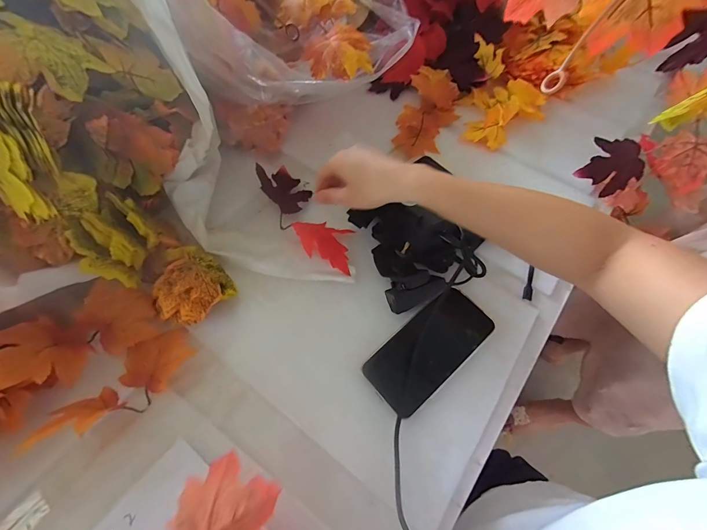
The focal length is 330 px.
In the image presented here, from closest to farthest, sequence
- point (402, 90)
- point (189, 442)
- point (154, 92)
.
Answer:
1. point (189, 442)
2. point (154, 92)
3. point (402, 90)

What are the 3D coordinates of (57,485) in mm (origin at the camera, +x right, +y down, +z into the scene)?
(-284, 212, 316)

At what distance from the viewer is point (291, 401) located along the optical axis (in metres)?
0.35

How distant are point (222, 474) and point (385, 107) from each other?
1.993 ft

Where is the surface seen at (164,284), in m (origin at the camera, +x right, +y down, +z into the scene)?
(-0.214, 0.023, 0.372)

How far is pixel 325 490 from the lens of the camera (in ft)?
1.03

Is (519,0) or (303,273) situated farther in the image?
(303,273)

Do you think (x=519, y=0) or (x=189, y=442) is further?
(x=189, y=442)

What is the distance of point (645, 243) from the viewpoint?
0.887 ft

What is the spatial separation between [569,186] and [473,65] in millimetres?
289

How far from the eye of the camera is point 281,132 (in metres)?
0.53

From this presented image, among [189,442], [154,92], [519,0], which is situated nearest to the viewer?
[519,0]

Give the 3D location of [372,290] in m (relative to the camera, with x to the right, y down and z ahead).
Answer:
(0.023, 0.033, 0.414)

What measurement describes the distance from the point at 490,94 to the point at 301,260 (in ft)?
1.60

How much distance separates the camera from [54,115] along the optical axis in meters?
0.31

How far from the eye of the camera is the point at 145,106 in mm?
401

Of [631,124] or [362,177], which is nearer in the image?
[362,177]

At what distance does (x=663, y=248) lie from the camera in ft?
0.86

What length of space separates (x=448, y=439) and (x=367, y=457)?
86 millimetres

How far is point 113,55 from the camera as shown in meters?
0.35

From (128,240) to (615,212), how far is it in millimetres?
673

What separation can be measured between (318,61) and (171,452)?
0.50 metres

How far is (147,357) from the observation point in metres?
0.36
